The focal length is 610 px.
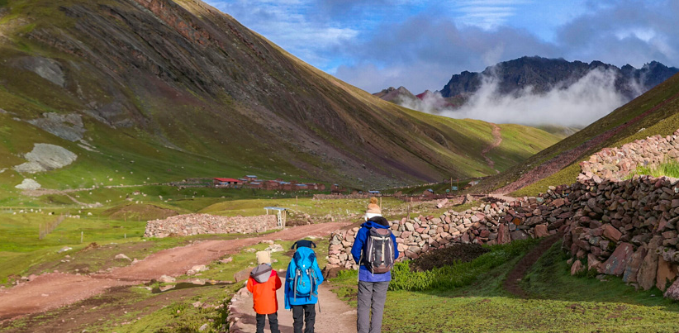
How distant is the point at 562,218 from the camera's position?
61.5 feet

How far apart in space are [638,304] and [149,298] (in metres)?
19.2

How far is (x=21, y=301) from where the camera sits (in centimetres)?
2488

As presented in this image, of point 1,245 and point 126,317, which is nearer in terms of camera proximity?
point 126,317

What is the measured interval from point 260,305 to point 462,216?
515 inches

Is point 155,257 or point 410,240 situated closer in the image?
point 410,240

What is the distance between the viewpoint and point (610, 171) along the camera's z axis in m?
25.5

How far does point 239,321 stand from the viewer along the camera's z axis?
14201 millimetres

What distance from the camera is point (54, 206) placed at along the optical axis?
75351 millimetres

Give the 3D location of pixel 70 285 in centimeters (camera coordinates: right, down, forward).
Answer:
(-1230, 546, 2795)

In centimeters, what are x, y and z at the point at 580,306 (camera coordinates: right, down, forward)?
(474, 275, 1174)

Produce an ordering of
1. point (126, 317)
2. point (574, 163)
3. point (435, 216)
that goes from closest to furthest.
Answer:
point (126, 317) → point (435, 216) → point (574, 163)

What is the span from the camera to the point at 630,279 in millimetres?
12546

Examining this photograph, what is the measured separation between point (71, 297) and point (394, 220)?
1511 centimetres

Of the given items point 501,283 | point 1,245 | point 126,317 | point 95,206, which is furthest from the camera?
point 95,206

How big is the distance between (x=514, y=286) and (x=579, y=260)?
1710 millimetres

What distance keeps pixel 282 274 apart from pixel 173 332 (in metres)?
9.92

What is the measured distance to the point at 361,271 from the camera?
11.2 m

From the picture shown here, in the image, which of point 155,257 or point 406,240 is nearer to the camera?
point 406,240

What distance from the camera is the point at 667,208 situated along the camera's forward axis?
12677mm

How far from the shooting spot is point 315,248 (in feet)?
105

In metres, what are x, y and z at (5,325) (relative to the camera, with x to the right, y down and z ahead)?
(-11.45, 5.48, 20.96)

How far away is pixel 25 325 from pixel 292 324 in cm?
1173
